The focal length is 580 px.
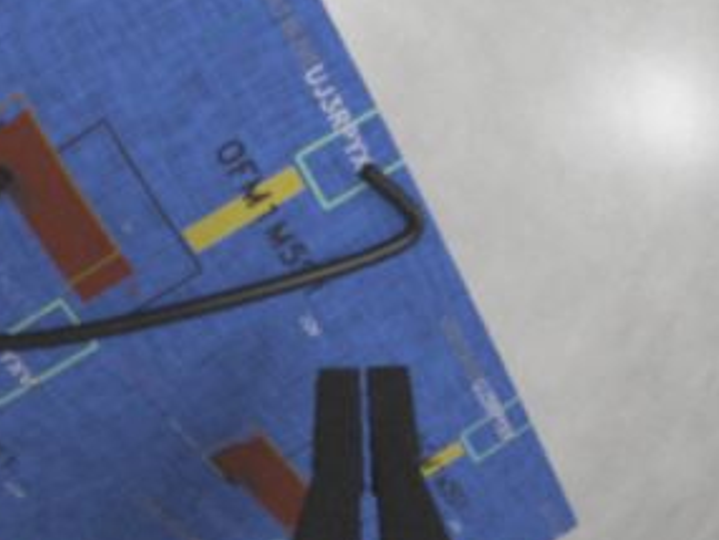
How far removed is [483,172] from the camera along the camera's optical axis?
21.3cm

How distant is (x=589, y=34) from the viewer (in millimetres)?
204

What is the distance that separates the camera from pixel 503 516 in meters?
0.29

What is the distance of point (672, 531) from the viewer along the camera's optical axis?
0.37m

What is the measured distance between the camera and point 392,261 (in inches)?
8.45

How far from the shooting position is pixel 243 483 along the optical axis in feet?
0.77

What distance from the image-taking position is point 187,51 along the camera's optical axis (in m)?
0.17

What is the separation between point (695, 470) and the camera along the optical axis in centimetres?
34.9

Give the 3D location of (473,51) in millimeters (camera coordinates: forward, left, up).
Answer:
(194, -41, 78)

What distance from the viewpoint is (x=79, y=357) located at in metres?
0.19
